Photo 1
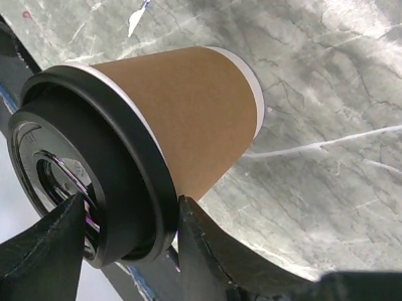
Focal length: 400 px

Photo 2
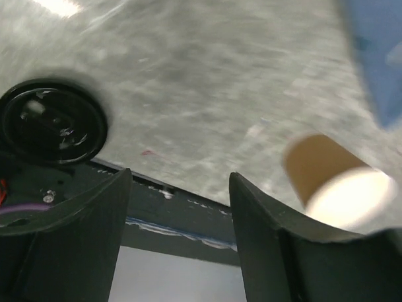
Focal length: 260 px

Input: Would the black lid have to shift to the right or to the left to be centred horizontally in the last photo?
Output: right
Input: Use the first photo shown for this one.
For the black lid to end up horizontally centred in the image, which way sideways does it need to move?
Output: right
